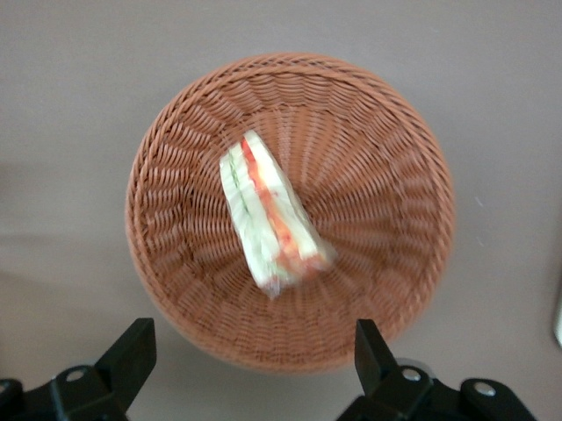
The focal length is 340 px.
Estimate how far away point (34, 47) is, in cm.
33.1
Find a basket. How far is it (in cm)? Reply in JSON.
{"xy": [378, 184], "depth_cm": 33.2}
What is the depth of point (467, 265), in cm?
36.0
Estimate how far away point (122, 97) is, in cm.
33.7
